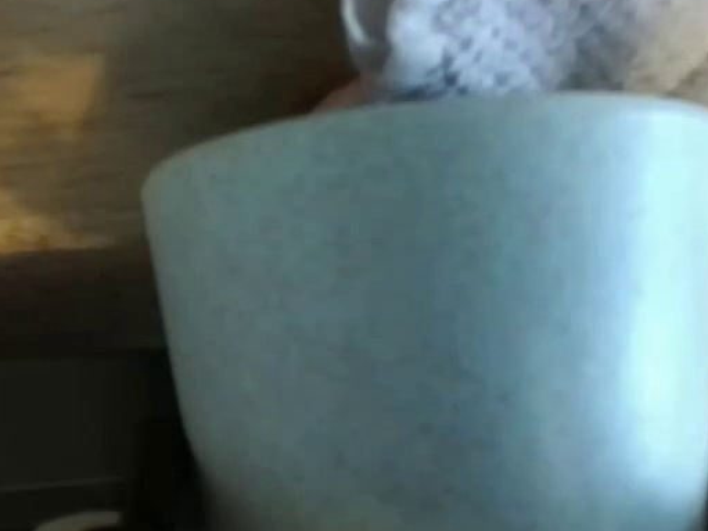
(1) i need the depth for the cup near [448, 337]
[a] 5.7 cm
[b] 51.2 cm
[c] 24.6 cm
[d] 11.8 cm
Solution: [d]
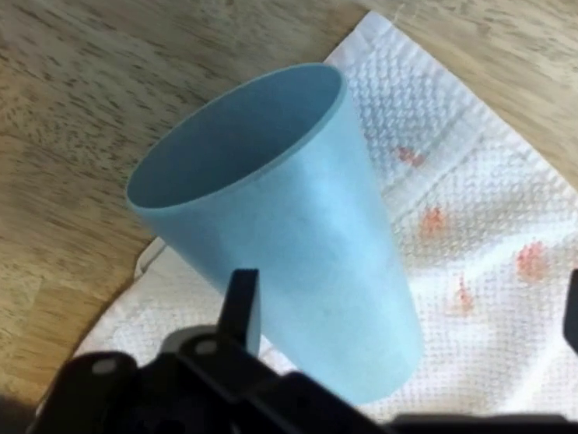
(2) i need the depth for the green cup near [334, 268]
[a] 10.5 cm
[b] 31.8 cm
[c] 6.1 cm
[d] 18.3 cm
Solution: [d]
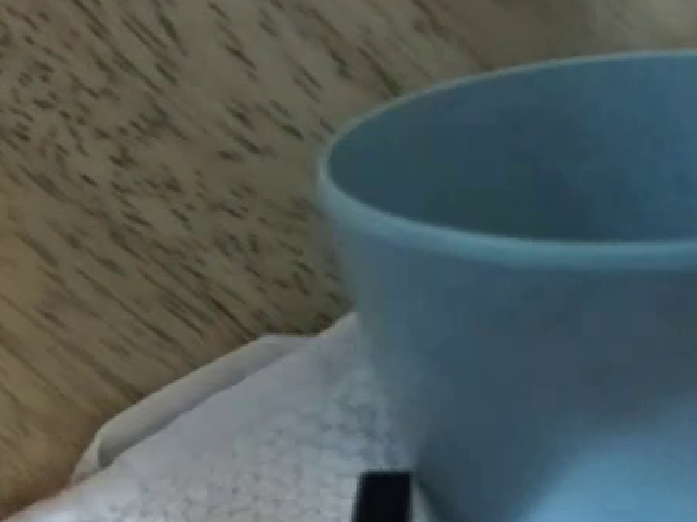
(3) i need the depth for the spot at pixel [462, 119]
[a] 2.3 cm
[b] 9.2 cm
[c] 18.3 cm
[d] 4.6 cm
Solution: [c]
